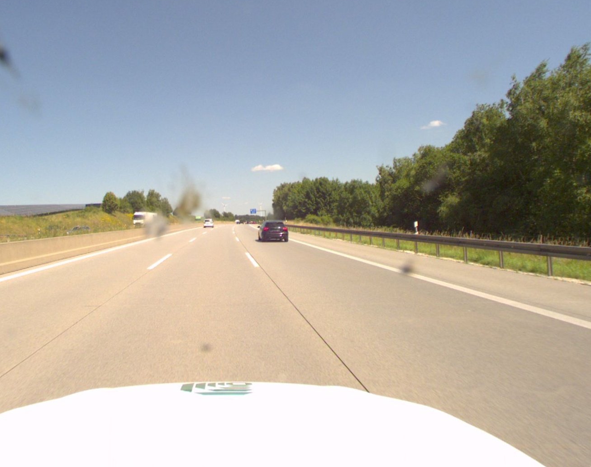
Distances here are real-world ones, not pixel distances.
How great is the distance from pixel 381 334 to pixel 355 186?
48175 mm

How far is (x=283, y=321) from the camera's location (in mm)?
6663

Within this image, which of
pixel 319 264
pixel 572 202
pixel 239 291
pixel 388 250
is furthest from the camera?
pixel 572 202

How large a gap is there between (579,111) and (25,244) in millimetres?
29472

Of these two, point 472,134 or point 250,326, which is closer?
point 250,326

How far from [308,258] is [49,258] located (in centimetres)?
989

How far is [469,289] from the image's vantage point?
33.1ft

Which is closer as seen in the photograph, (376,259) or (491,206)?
(376,259)

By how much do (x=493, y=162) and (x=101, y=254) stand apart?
3313 centimetres

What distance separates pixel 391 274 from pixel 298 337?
23.8 feet

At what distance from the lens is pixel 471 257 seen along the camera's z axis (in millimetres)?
17899

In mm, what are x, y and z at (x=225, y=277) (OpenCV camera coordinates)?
(-1939, 1140, 11512)

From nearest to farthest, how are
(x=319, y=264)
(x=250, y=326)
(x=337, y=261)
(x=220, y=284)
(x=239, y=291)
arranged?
1. (x=250, y=326)
2. (x=239, y=291)
3. (x=220, y=284)
4. (x=319, y=264)
5. (x=337, y=261)

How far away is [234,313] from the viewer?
708 centimetres

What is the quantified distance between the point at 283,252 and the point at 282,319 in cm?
1351

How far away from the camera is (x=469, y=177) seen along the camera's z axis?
4303 cm

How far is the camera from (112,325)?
6.09m

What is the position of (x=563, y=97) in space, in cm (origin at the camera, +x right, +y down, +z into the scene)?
(1575, -821, 3011)

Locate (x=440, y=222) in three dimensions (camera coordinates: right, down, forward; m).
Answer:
(13.24, -1.12, 45.49)

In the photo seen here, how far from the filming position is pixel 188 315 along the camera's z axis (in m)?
6.85

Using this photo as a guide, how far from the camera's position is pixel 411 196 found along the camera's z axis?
49.8 metres

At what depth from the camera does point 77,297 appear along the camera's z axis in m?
8.15

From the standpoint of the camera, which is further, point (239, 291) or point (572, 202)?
point (572, 202)
